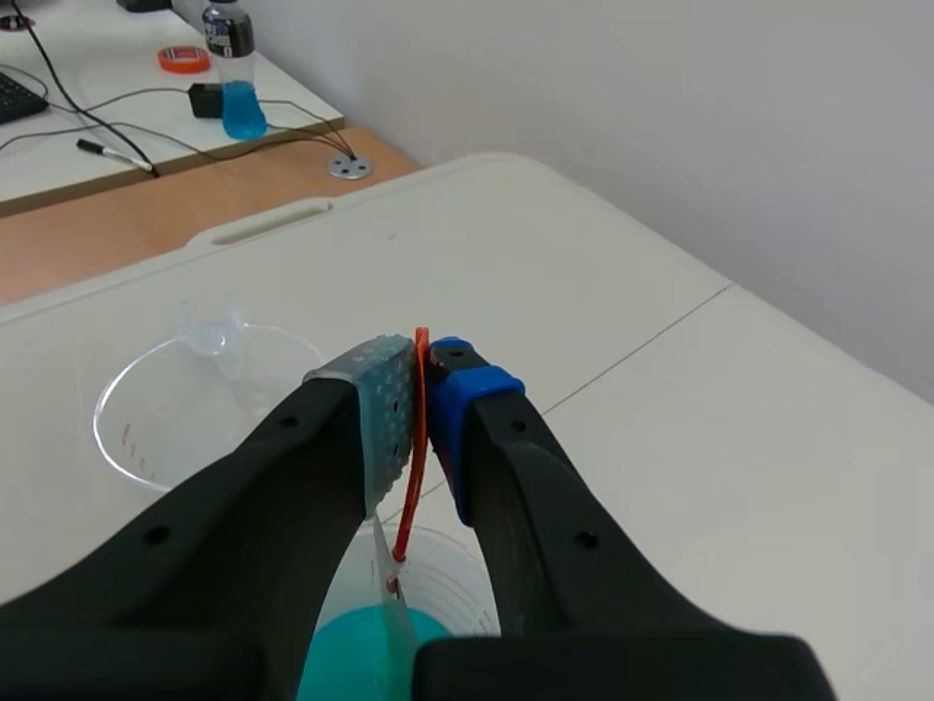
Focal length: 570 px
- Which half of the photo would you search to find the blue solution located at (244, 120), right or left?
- left
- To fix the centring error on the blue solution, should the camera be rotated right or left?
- left
